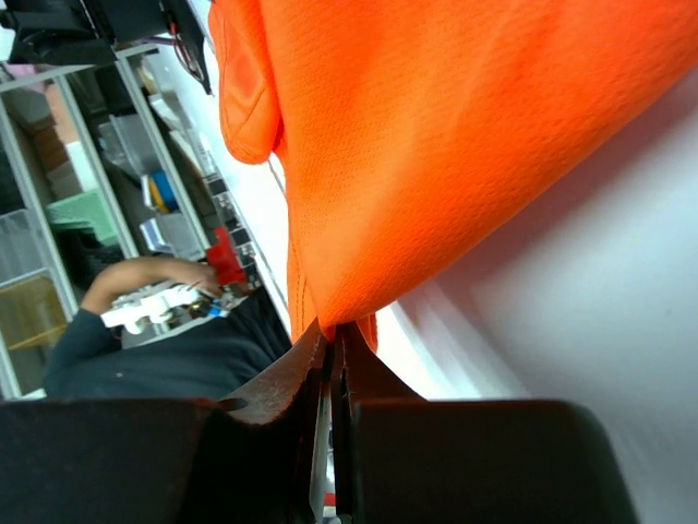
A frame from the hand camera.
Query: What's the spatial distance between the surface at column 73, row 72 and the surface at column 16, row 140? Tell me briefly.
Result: It comes to 17.8 inches.
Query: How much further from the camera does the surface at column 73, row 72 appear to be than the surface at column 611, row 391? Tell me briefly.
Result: It's 83.2 inches deeper.
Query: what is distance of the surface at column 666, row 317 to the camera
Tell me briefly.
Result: 2.8 inches from the camera.
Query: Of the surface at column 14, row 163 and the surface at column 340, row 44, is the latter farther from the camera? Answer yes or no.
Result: no
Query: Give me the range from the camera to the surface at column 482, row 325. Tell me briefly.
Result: 5.1 inches from the camera.
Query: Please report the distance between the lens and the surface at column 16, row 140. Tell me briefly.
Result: Somewhere near 81.7 inches.
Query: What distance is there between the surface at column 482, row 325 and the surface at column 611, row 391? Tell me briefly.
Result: The distance is about 1.7 inches.
